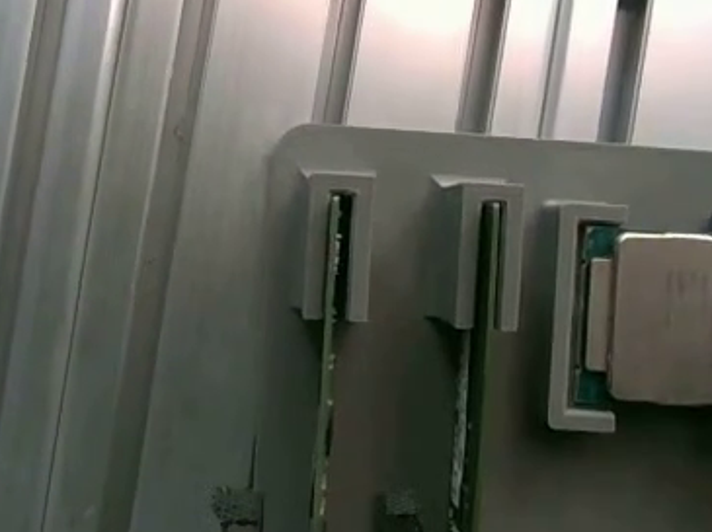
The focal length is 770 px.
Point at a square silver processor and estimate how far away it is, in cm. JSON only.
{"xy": [683, 345], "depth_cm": 19.2}
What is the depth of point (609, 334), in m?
0.194
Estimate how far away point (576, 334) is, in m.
0.196
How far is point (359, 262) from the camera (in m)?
0.185
